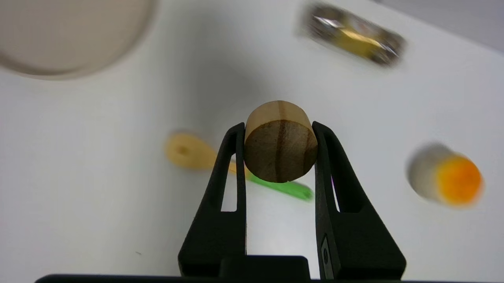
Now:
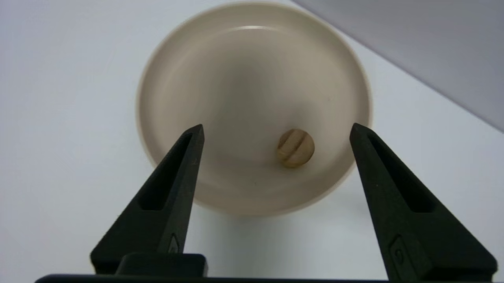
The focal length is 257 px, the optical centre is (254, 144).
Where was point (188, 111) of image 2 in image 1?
[14, 12]
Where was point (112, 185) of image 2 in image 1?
out of view
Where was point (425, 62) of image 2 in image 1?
out of view
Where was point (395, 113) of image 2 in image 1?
out of view
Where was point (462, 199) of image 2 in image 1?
[265, 30]
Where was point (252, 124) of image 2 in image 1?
[78, 11]
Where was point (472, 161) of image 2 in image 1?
out of view
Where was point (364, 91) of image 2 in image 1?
out of view
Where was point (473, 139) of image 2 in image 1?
out of view
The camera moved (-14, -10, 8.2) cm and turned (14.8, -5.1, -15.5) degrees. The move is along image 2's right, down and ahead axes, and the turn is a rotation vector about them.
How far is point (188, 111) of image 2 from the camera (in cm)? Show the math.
In image 1: (14, 12)
Lens distortion: small
With the camera's turn undone = (14, 12) rotated by (-14.8, 5.1, 15.5) degrees = (103, 48)
Parallax in x = 103 - 188 = -85 px
Pixels from centre = 103 - 254 = -151 px
Depth = (focal length · move right - pixels from centre · move ahead) / parallax = (257 · (-14) - (-151) · 8.2) / (-85) = (-3598 - (-1238.2)) / (-85) = -2359.8 / (-85) = 27.8 cm
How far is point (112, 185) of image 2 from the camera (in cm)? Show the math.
In image 1: out of view, so can't triangulate
Depth ≈ 25.4 cm
